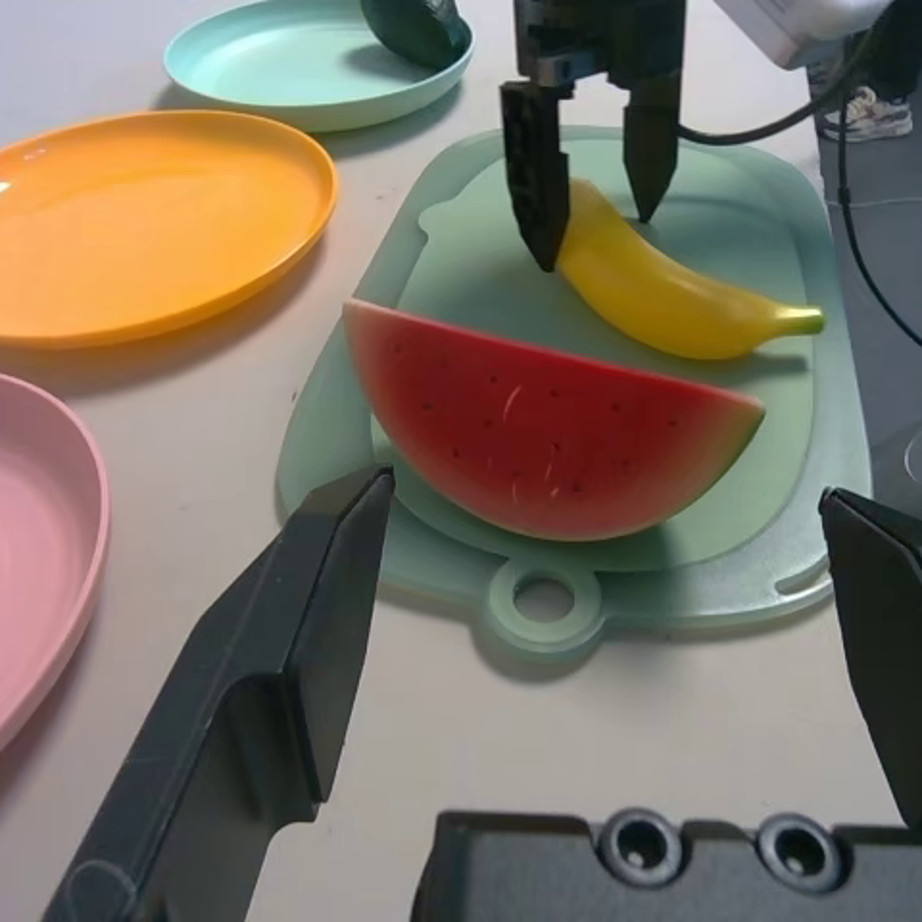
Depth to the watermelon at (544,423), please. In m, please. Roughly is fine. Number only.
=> 0.21
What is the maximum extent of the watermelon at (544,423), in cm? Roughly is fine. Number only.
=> 11
